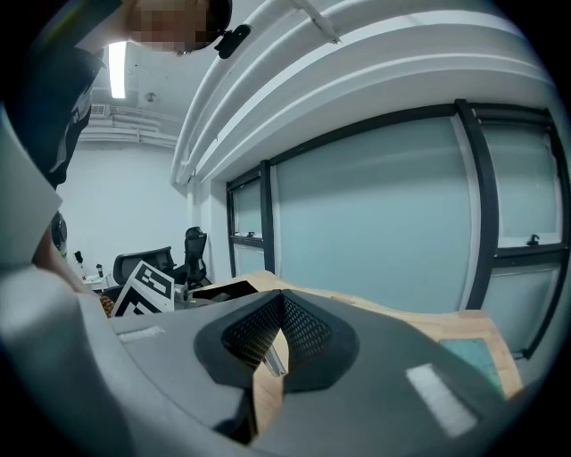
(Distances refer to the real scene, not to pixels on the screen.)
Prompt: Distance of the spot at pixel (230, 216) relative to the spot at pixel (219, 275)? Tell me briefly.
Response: I'd say 94 cm.

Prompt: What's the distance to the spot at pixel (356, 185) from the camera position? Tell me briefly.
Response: Somewhere near 84 cm.

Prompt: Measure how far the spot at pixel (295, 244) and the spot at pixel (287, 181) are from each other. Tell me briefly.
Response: The distance is about 60 cm.

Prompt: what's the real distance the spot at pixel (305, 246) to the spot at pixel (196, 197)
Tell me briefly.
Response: Looks like 224 cm.

